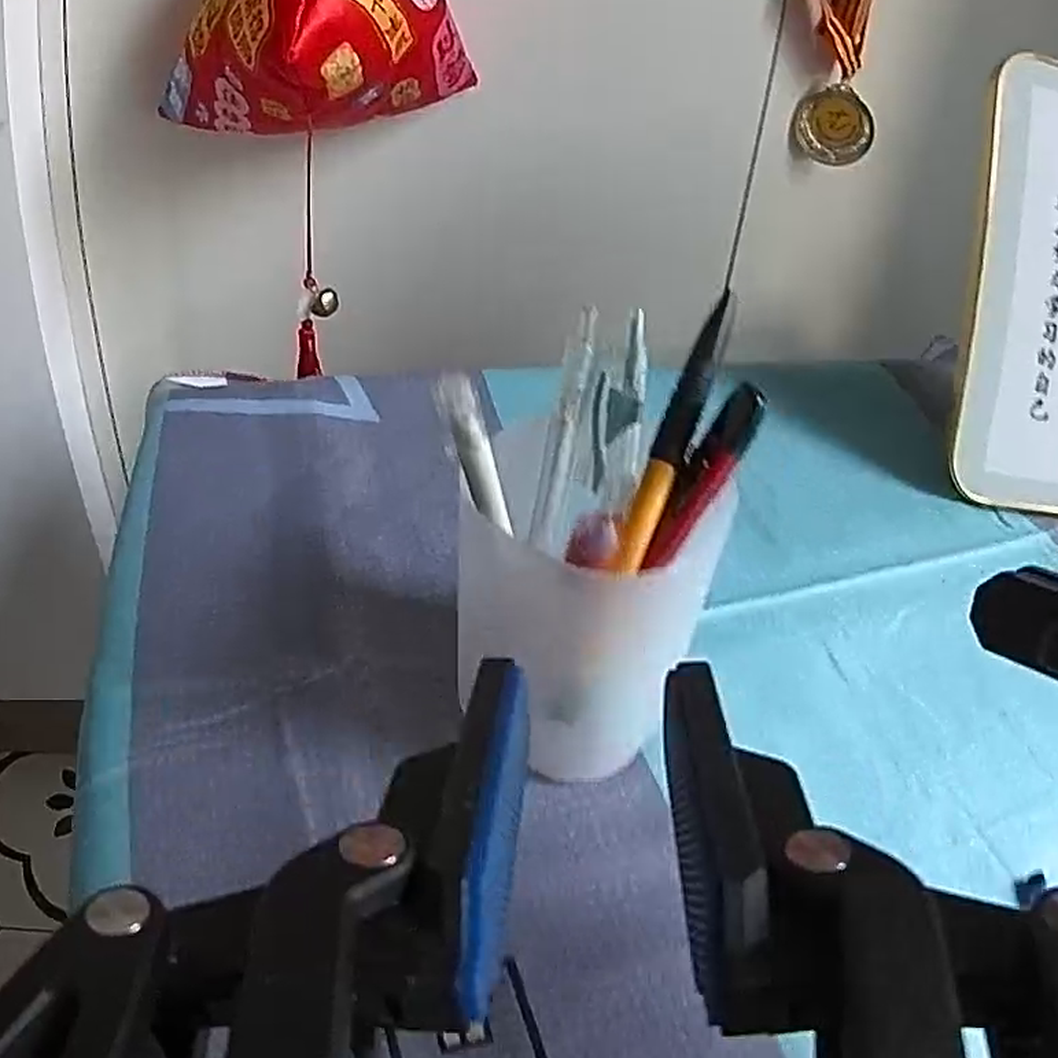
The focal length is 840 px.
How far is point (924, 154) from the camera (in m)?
0.66
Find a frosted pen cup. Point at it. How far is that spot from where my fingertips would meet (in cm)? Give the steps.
Where the fingertips would meet: pixel (605, 694), depth ≈ 13.1 cm
Frosted pen cup: pixel (598, 641), depth ≈ 21.3 cm
Ahead = object depth − fingertip depth = 21.3 − 13.1 = 8.2 cm
Right of the fingertips ≈ -0.2 cm
Down from the fingertips ≈ 0.8 cm
Total distance = √(ahead² + right² + down²) = √(8.2² + (-0.2)² + 0.8²) = 8.2 cm
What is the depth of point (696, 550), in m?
0.21
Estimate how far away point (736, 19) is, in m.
0.55
